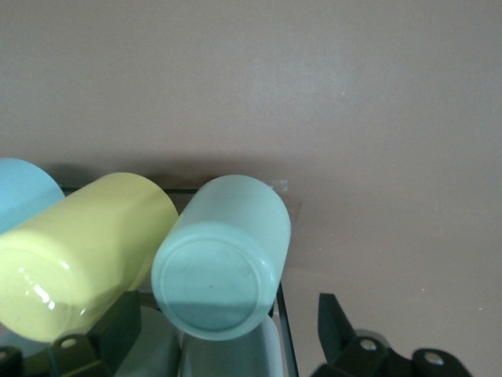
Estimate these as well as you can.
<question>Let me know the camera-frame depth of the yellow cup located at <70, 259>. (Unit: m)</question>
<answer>I'd say 0.132 m.</answer>
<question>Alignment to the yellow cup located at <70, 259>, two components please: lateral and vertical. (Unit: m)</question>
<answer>Correction is 0.069 m left and 0.033 m up.</answer>
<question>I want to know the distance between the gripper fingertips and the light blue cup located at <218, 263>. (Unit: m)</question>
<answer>I'd put it at 0.037 m.</answer>
